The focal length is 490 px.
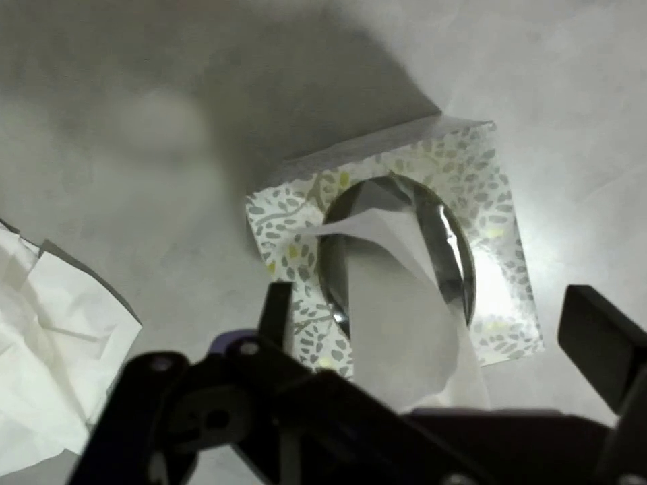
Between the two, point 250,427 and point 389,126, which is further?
point 389,126

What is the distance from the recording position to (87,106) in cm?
34.9

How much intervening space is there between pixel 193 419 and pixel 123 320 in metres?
0.30

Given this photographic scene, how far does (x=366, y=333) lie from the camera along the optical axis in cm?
18.8

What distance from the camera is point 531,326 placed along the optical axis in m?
0.23

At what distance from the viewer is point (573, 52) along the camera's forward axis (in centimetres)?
31.1

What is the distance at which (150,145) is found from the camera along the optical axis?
35.3 centimetres

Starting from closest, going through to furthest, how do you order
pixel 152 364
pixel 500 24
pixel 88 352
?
1. pixel 152 364
2. pixel 500 24
3. pixel 88 352

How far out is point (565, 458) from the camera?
83 mm

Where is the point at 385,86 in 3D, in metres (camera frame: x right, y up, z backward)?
(0.041, 0.104, -0.327)

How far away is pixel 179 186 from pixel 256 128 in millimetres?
71

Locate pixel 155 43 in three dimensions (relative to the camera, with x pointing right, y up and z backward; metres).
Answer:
(-0.111, 0.132, -0.333)

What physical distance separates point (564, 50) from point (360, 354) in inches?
9.92

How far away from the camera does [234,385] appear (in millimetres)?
111

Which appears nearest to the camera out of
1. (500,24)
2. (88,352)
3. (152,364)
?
(152,364)

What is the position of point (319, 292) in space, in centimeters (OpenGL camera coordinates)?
(-0.2, -2.3, -22.9)

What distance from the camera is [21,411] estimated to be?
1.197 ft

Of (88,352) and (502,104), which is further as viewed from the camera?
(88,352)

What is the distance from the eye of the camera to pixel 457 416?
0.09m

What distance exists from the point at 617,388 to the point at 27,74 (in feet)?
1.27

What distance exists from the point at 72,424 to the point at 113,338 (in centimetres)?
7.1

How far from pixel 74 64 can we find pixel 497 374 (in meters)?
0.38

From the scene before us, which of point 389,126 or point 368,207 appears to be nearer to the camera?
point 368,207
